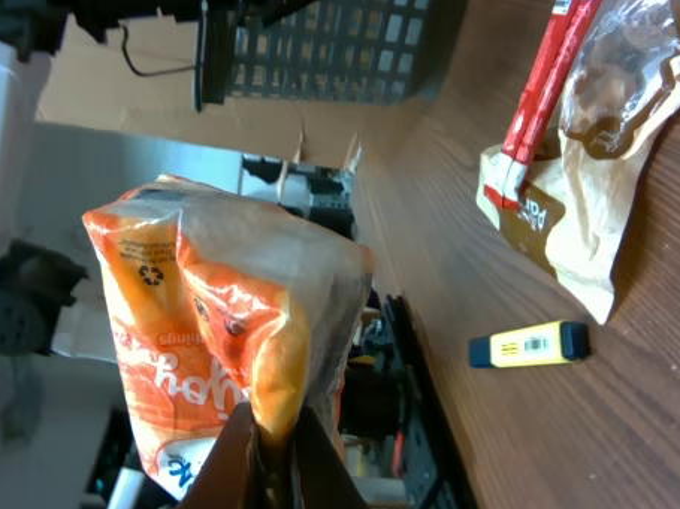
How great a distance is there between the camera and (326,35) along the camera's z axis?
0.532 meters

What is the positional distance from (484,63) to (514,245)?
0.744 feet

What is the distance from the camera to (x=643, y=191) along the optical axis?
28.9 centimetres

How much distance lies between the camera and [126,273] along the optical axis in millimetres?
105

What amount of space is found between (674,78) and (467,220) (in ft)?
0.795

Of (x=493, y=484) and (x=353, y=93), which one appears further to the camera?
(x=353, y=93)

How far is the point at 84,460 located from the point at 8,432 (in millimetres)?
784

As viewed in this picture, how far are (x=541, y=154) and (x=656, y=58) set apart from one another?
8.3cm

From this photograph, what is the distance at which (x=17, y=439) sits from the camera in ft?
14.256

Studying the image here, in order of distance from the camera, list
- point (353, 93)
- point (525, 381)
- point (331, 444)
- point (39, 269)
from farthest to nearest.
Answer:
point (353, 93), point (39, 269), point (525, 381), point (331, 444)

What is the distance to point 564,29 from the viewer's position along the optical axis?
300 millimetres

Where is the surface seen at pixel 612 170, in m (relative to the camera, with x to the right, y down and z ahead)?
(0.148, -0.046, 0.285)

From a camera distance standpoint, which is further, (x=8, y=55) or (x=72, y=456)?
(x=72, y=456)

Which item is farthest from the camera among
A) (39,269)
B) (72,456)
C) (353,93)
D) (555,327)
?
(72,456)

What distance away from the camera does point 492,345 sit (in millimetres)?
383

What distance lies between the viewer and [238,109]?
921 mm

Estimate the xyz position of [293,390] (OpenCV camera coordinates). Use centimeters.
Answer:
(-0.8, 2.3, 8.3)

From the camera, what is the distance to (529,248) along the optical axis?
13.54 inches

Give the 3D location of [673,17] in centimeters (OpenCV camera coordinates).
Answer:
(15.5, -11.2, 24.7)

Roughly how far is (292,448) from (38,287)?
0.398 meters

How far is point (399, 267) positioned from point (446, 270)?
0.143m

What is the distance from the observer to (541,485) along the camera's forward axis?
1.078 ft

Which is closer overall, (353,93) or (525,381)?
(525,381)
